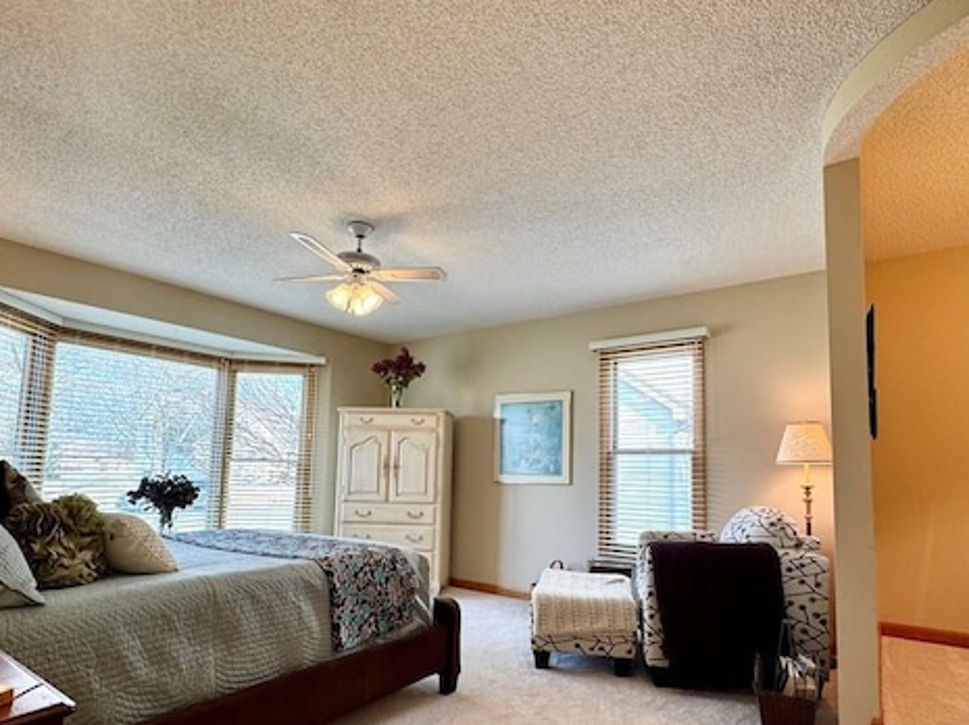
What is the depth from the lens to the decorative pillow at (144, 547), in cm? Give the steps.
Opposite edges: (106, 559), (177, 560)
Physical size across the view ≈ 25.6 cm
Size in pixels = √((177 − 106)² + (560 − 559)²) = 71 px
Focal length ≈ 550 px
Distance from the camera = focal length × physical size ÷ size in pixels = 550 × 25.6 ÷ 71 = 198.3 cm
